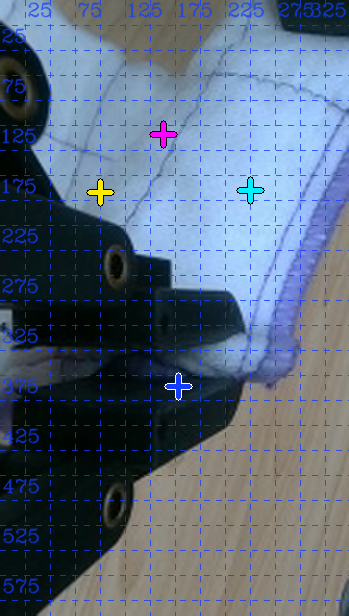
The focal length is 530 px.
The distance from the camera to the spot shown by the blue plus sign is 88mm.
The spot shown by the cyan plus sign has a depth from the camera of 103mm.
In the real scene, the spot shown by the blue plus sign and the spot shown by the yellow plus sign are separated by 51mm, point to point.
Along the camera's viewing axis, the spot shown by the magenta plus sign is 112mm out.
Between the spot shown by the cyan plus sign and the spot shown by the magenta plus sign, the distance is 24mm.
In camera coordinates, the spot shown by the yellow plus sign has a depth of 118mm.
